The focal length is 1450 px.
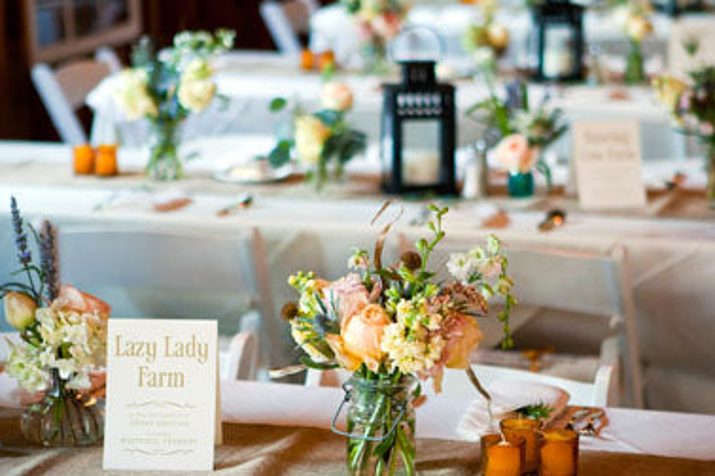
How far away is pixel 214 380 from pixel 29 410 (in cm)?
35

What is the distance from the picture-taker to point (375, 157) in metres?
4.83

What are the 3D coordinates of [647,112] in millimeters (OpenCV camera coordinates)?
(1131, -490, 5611)

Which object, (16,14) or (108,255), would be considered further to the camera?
(16,14)

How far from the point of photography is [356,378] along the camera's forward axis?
2.11 m

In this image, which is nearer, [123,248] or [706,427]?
[706,427]

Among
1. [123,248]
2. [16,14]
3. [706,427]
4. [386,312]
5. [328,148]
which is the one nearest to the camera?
[386,312]

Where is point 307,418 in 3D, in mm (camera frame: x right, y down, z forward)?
(-85, 306, 2452)

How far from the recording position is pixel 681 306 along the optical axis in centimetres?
369

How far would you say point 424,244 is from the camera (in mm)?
2048

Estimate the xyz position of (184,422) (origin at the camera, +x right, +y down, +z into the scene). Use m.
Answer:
(-0.26, 0.28, 2.21)

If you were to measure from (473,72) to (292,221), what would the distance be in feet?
7.93

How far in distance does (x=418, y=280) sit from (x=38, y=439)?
0.71 metres

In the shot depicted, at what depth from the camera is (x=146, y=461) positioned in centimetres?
221

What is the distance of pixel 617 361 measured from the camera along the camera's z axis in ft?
10.5

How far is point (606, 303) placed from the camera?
129 inches

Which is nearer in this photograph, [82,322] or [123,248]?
[82,322]

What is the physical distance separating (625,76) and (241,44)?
4049 mm

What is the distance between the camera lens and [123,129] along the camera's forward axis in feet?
20.3

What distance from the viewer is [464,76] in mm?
6077

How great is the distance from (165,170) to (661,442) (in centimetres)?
231

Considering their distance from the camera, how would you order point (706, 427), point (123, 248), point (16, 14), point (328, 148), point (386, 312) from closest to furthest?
point (386, 312)
point (706, 427)
point (123, 248)
point (328, 148)
point (16, 14)

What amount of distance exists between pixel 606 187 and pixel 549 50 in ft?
6.71
